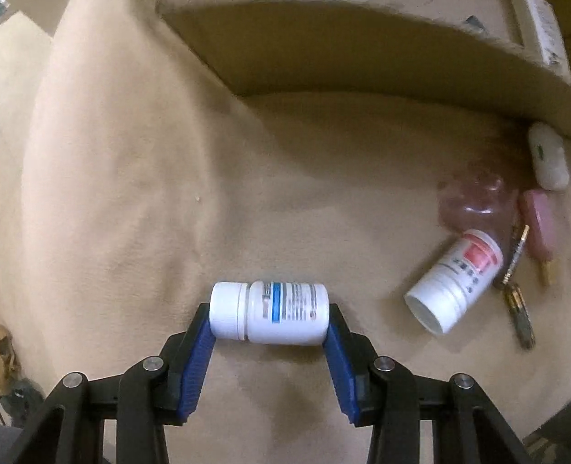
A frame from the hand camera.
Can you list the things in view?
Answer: I can see a black gripper, white cylindrical containers, a tan cloth, a brown box and a few small items on the right.
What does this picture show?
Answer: A black two-fingered gripper is around a small white cylindrical container above a tan cloth, with a box and several small items nearby.
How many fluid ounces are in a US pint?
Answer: There are 16 US fluid ounces in a US pint.
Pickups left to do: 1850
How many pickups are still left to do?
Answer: 1850 pickups
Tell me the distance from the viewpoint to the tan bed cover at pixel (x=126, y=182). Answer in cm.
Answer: 12.9
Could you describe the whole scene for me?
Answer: A black gripper reaches in from the bottom, with its two fingers on either side of a small white container. Beneath it is a wrinkled tan cloth, with a brown box along the top. On the right lie a white cylinder with a red label, a pinkish clear object and some other small items.
